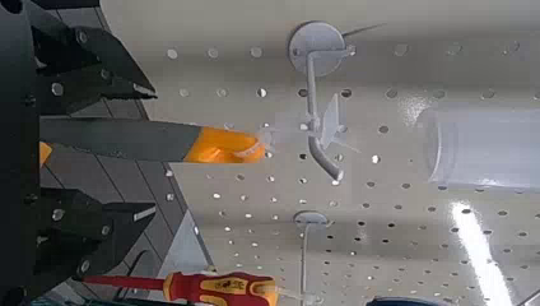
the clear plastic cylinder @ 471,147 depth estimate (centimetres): 9.3
